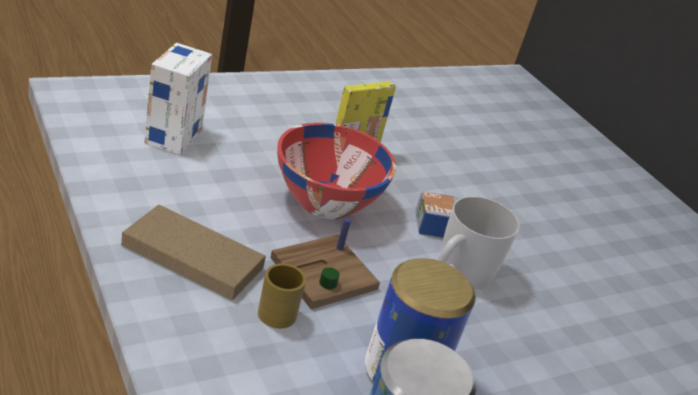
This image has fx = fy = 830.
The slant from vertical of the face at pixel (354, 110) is 0 degrees.
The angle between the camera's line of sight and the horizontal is 34 degrees.
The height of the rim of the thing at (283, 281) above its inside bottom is 0.042 meters.
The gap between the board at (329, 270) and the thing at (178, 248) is 0.015 meters.
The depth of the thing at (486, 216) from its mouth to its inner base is 0.071 meters.
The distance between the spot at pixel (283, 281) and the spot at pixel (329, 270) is 0.055 meters.
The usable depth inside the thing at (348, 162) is 0.060 meters.
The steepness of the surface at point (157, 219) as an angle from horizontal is 0 degrees.
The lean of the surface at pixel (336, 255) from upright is 90 degrees.
